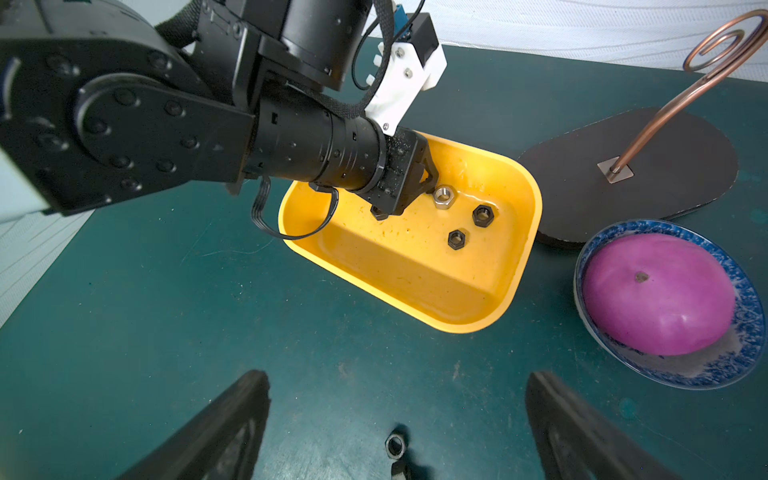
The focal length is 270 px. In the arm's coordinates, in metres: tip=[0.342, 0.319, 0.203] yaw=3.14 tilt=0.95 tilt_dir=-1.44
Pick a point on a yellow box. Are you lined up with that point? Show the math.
Yellow box: pixel (452, 287)
Going straight down, the gripper lands at: (426, 386)
Offset right in the image ≈ 0.032 m
Offset up in the image ≈ 0.087 m
Image right, in the arm's axes = (cos(yaw), sin(yaw)) = (cos(3.14), sin(3.14)) = (-1.000, 0.002)
Image up, in the arm's axes = (-sin(yaw), cos(yaw)) = (-0.002, -1.000)
Move = offset right × image right + offset up × image up = 0.032 × (-1.000, 0.002) + 0.087 × (-0.002, -1.000) = (-0.032, -0.087) m
Goal = tip + move = (0.342, 0.319) + (-0.032, -0.087) = (0.310, 0.232) m
Distance to move = √((-0.032)² + (-0.087)²) = 0.093 m
Lined up (within 0.02 m)? 0.093 ≥ 0.02, so no
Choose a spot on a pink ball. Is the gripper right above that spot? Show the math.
Pink ball: pixel (660, 294)
Going straight down, the gripper lands at: (426, 386)
Offset right in the image ≈ 0.168 m
Offset up in the image ≈ 0.054 m
Image right, in the arm's axes = (cos(yaw), sin(yaw)) = (cos(3.14), sin(3.14)) = (-1.000, 0.002)
Image up, in the arm's axes = (-sin(yaw), cos(yaw)) = (-0.002, -1.000)
Move = offset right × image right + offset up × image up = 0.168 × (-1.000, 0.002) + 0.054 × (-0.002, -1.000) = (-0.168, -0.054) m
Goal = tip + move = (0.342, 0.319) + (-0.168, -0.054) = (0.174, 0.265) m
Distance to move = √((-0.168)² + (-0.054)²) = 0.176 m
Lined up (within 0.02 m)? 0.176 ≥ 0.02, so no
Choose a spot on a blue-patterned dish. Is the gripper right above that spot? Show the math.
Blue-patterned dish: pixel (702, 377)
Going straight down, the gripper lands at: (426, 386)
Offset right in the image ≈ 0.192 m
Offset up in the image ≈ 0.006 m
Image right, in the arm's axes = (cos(yaw), sin(yaw)) = (cos(3.14), sin(3.14)) = (-1.000, 0.002)
Image up, in the arm's axes = (-sin(yaw), cos(yaw)) = (-0.002, -1.000)
Move = offset right × image right + offset up × image up = 0.192 × (-1.000, 0.002) + 0.006 × (-0.002, -1.000) = (-0.192, -0.006) m
Goal = tip + move = (0.342, 0.319) + (-0.192, -0.006) = (0.150, 0.313) m
Distance to move = √((-0.192)² + (-0.006)²) = 0.192 m
Lined up (within 0.02 m)? 0.192 ≥ 0.02, so no
